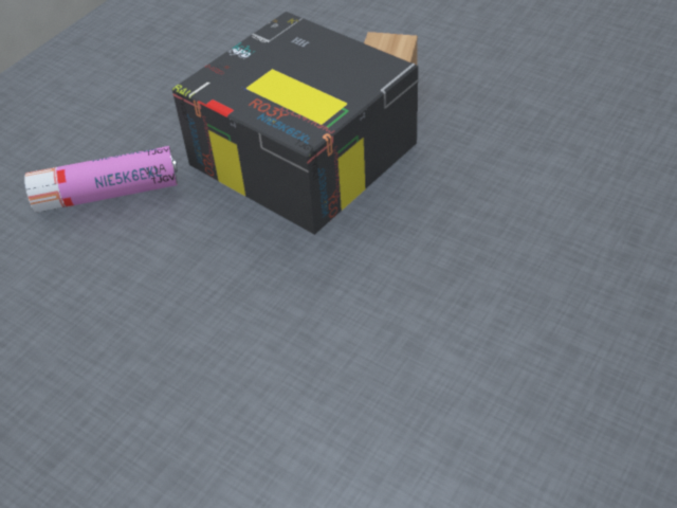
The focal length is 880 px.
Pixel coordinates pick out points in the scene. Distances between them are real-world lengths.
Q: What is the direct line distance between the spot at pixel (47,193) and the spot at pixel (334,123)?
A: 5.2 inches
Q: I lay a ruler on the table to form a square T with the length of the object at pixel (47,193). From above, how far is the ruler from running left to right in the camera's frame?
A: 80°
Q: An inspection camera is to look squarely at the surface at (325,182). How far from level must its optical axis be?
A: 0°
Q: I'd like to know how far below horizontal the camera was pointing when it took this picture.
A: 47°
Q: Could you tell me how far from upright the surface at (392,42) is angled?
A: 90°
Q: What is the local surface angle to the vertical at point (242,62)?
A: 90°
